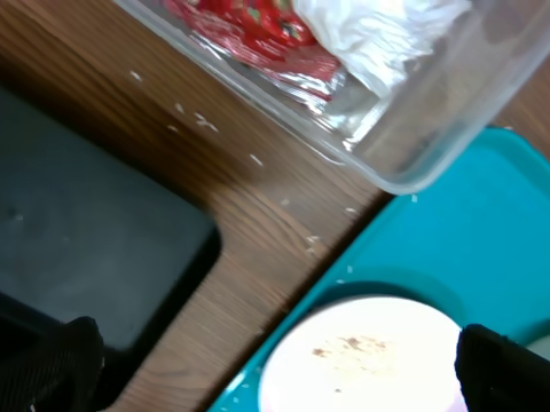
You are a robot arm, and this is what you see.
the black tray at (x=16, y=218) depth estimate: 274 millimeters
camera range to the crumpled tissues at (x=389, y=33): 217 millimeters
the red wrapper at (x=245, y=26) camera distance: 220 millimeters
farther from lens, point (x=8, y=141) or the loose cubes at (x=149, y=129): Not in frame
